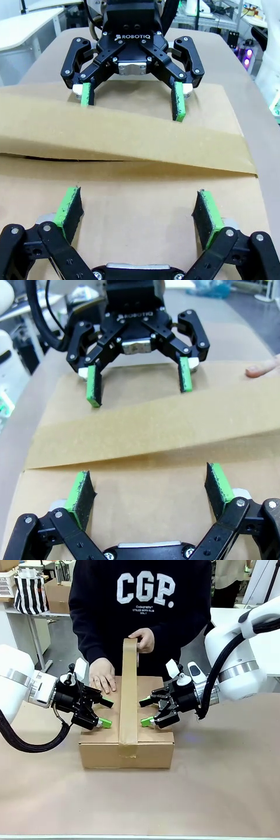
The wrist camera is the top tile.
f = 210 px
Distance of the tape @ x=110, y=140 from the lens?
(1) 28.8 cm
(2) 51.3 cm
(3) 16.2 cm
3
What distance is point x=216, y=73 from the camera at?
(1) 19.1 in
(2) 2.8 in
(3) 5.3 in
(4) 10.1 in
1
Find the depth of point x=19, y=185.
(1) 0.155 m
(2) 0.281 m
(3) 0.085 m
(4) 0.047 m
1
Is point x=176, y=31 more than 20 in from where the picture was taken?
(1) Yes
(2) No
1
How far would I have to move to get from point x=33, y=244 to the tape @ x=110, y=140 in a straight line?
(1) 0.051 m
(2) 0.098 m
2
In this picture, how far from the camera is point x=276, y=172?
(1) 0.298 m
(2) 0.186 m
1
